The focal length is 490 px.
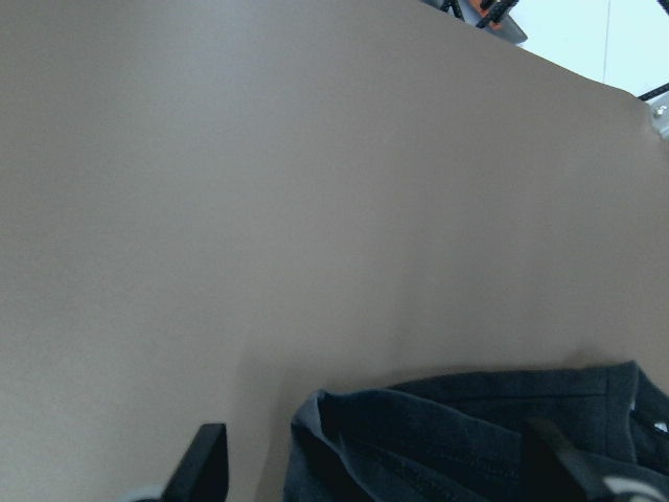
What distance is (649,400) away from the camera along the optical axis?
0.261m

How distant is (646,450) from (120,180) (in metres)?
0.293

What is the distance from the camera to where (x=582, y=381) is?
0.255m

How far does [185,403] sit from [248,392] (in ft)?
0.083

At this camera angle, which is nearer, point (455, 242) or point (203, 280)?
point (203, 280)

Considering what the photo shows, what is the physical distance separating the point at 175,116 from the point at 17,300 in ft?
0.358

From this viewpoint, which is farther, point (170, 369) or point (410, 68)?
point (410, 68)

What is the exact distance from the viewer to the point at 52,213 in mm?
209

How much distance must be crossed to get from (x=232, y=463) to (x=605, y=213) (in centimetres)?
25.8

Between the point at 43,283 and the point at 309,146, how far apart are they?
13.9 cm

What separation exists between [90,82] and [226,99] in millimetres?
64

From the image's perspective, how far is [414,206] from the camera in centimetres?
26.3

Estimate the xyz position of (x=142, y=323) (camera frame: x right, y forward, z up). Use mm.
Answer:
(-80, 204, -29)

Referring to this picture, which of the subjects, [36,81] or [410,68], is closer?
[36,81]

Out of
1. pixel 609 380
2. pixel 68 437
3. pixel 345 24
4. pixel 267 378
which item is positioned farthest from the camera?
pixel 345 24

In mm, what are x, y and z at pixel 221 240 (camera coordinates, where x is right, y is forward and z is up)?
(-53, 226, 6)

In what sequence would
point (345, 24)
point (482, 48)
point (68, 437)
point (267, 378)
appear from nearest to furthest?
point (68, 437) < point (267, 378) < point (345, 24) < point (482, 48)

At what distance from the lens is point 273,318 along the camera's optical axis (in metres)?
0.220

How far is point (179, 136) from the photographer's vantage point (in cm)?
23.7

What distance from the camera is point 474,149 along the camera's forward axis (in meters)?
0.287

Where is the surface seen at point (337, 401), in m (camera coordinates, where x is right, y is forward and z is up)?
(0.001, 0.215, -0.065)

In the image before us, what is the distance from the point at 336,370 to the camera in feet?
0.721

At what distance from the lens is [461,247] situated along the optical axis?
26.3 cm
